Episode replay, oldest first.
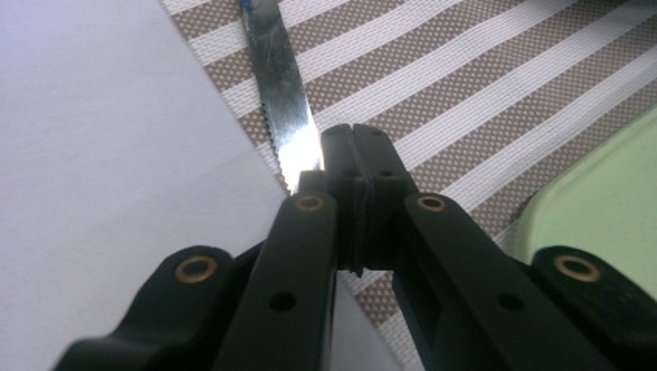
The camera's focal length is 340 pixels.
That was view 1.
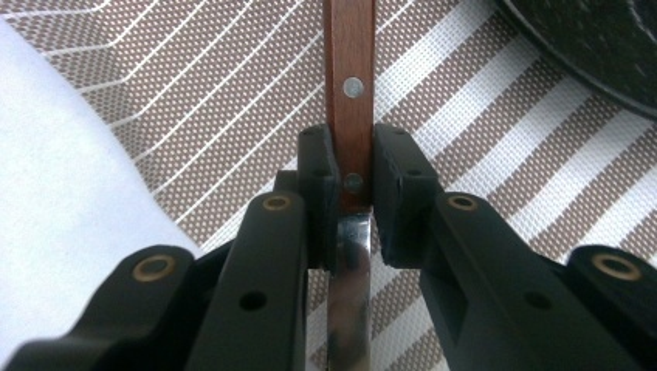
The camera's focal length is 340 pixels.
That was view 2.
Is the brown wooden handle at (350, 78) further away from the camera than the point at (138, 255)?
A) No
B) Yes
B
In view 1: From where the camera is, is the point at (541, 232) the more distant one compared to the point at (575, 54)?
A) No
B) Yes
A
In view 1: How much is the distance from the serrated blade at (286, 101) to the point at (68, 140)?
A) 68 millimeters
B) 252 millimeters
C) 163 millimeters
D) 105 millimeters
A
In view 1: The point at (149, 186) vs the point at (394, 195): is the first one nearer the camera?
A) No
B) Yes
A
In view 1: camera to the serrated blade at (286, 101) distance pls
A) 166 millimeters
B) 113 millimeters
B
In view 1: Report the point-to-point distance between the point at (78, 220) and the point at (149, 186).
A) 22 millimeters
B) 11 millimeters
A
